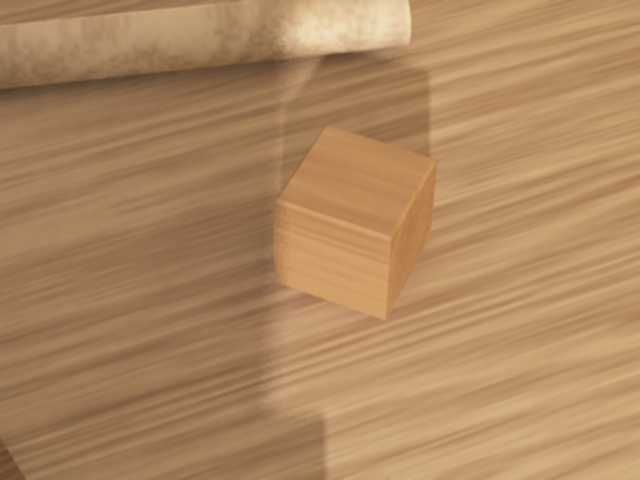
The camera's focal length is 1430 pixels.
which farther the point at (61, 418) or the point at (166, 30): point at (166, 30)
estimated 3D distance, the point at (280, 245) to the block @ (354, 221) (cm): 3.4
camera-to-point at (280, 245) distance (cm): 49.2
the block @ (354, 221) distance to camera (cm): 47.1
relative depth the point at (301, 144) wrt the point at (419, 445) (cm): 9.6
depth to the point at (118, 461) (cm): 45.7
real distance the point at (61, 418) to the point at (166, 30) (cm): 17.4
